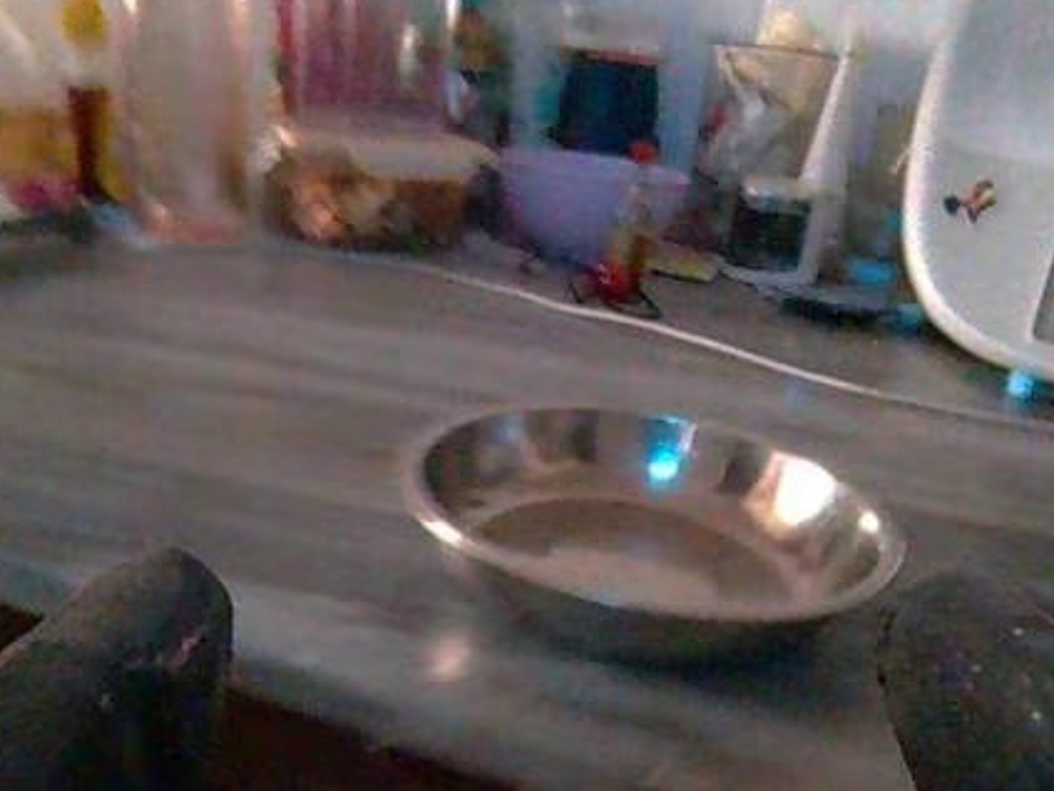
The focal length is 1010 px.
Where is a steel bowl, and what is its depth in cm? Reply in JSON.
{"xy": [650, 521], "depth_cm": 29.7}
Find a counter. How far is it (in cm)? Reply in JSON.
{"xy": [182, 389], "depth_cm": 38.5}
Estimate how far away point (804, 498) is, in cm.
29.1
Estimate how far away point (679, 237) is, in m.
0.693
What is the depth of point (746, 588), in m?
0.273
